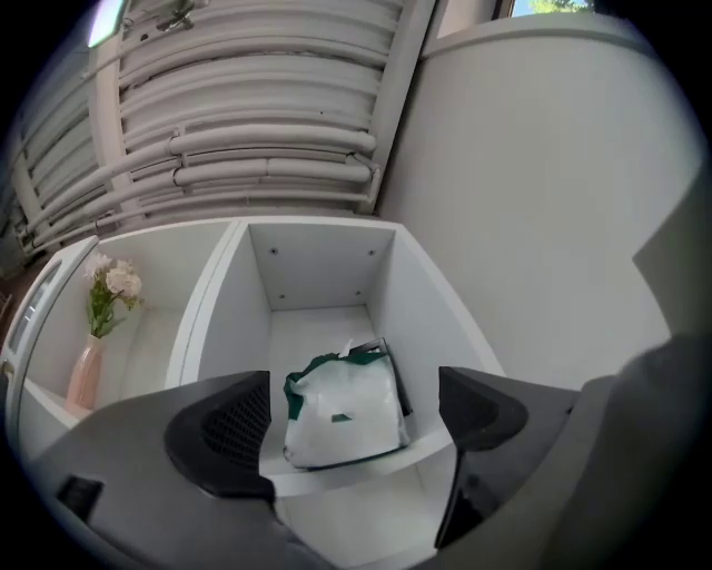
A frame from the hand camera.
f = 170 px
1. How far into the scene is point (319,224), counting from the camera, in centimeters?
Point (319,224) sits about 28.6 centimeters away.
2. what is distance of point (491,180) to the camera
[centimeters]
Roughly 39.4 centimeters from the viewpoint.
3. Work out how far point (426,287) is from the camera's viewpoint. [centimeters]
24.3 centimeters or so.
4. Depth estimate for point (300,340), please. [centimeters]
Somewhere near 37.6 centimeters.
